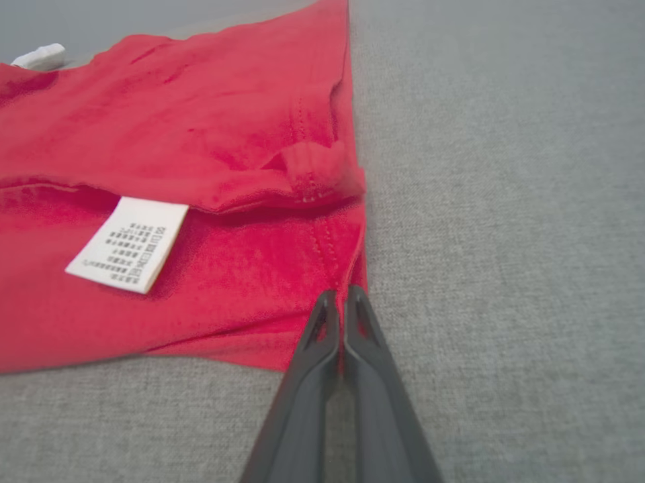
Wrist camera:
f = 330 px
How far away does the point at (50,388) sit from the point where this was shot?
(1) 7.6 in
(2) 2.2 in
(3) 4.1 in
3
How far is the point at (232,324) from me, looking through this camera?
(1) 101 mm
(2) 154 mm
1
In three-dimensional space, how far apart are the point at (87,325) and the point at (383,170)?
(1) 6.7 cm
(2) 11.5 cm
2
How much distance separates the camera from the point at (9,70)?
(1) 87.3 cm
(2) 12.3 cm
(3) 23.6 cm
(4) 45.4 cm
3
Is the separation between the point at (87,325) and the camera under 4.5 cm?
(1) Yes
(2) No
2
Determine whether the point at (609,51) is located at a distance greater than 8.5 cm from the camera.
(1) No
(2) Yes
2
